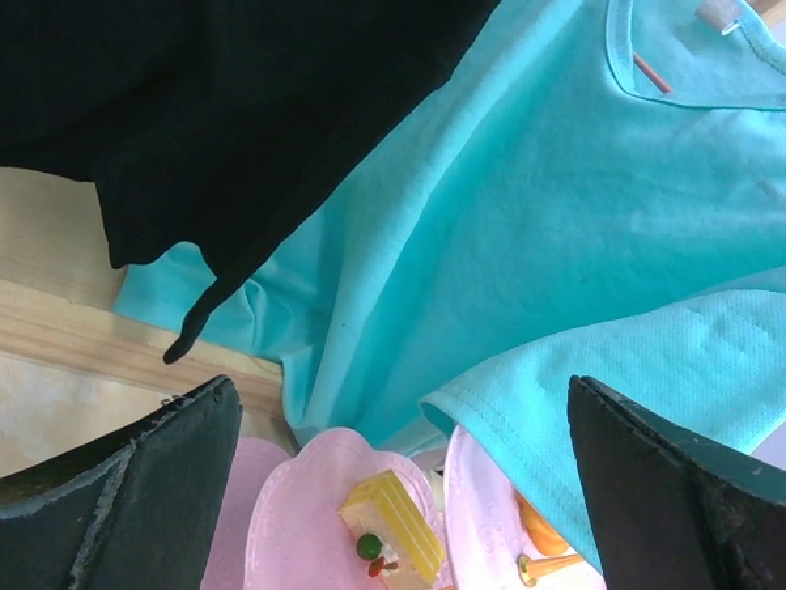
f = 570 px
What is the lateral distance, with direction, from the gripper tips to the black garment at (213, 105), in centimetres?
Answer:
Roughly 8.7cm to the left for the black garment at (213, 105).
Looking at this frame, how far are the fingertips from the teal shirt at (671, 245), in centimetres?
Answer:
18.7cm away.
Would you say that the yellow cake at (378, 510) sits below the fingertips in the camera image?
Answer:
Yes.
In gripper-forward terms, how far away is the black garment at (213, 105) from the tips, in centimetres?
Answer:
Looks like 16.0cm.
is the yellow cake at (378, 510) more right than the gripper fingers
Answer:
No.
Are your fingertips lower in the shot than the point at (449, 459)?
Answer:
No.
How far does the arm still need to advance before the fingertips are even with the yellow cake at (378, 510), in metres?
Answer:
The yellow cake at (378, 510) is 0.040m ahead.
